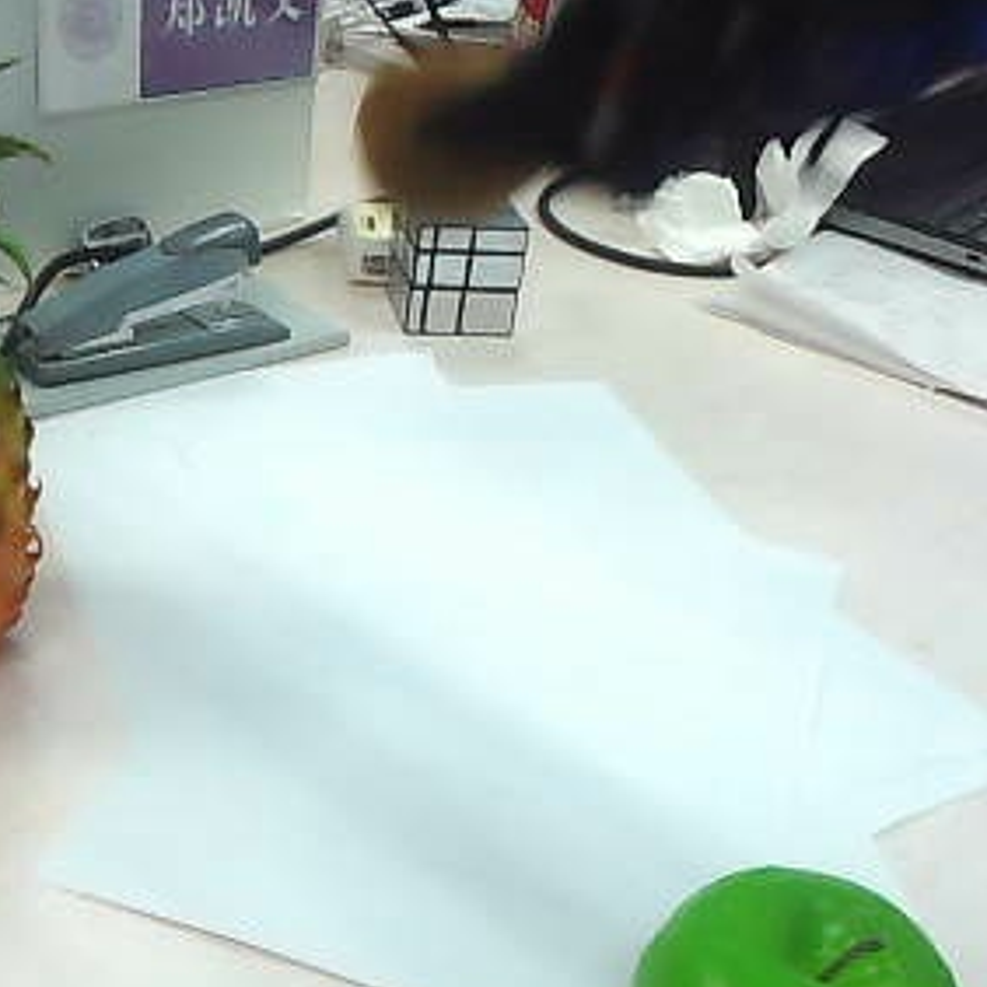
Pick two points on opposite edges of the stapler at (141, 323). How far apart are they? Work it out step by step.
Real size ≈ 5.0 cm
Opposite edges: (121, 260), (155, 366)
Size in the image = sqrt((155 - 121)^2 + (366 - 260)^2) = 111 px
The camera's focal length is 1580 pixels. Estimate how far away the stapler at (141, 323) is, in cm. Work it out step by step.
Distance from the camera = focal length * real size / size in the image = 1580 * 5.0 / 111 = 71.2 cm
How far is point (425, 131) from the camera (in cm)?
48.2
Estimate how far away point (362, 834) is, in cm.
49.2
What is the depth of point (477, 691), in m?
0.560
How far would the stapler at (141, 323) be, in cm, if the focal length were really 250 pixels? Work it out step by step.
Distance from the camera = focal length * real size / size in the image = 250 * 5.0 / 111 = 11.3 cm
